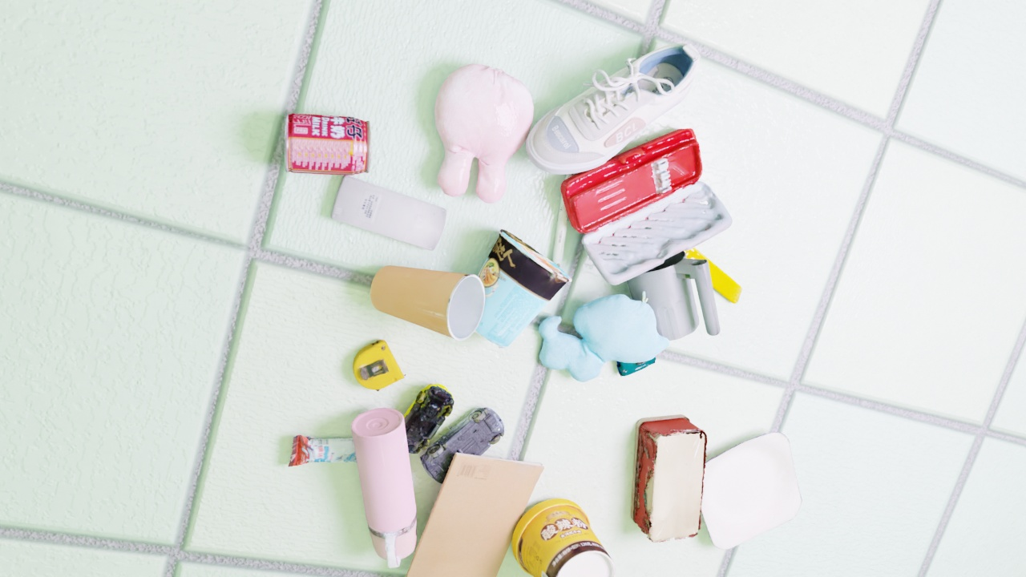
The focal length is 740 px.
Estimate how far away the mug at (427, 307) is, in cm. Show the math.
Endpoints: (370, 296), (484, 309)
Physical size ≈ 13.6 cm
Apparent size = √((484 − 370)² + (309 − 296)²) = 115 px
Depth = focal length × physical size / apparent size = 740 × 13.6 / 115 = 87.5 cm
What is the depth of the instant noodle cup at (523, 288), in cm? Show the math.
Endpoints: (536, 250), (477, 333)
Physical size ≈ 12.7 cm
Apparent size = √((536 − 477)² + (333 − 250)²) = 102 px
Depth = focal length × physical size / apparent size = 740 × 12.7 / 102 = 92.1 cm
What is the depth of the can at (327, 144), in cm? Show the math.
Endpoints: (285, 143), (369, 143)
Physical size ≈ 9.5 cm
Apparent size = 369 − 285 = 84 px
Depth = focal length × physical size / apparent size = 740 × 9.5 / 84 = 83.7 cm
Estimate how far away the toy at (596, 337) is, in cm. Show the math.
Endpoints: (538, 357), (656, 318)
Physical size ≈ 16.3 cm
Apparent size = √((656 − 538)² + (357 − 318)²) = 124 px
Depth = focal length × physical size / apparent size = 740 × 16.3 / 124 = 97.3 cm
